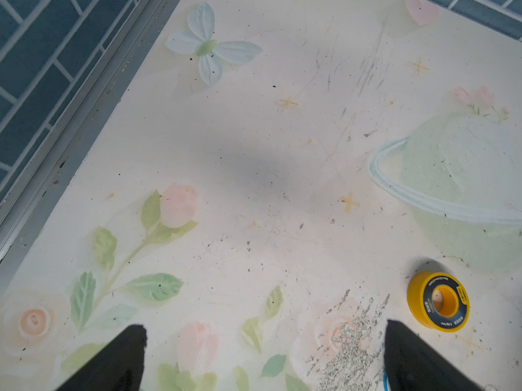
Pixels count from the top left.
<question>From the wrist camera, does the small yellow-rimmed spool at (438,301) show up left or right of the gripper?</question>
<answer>Right</answer>
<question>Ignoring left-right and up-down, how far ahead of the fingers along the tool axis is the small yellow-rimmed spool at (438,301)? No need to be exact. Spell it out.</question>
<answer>One hundred twenty millimetres</answer>
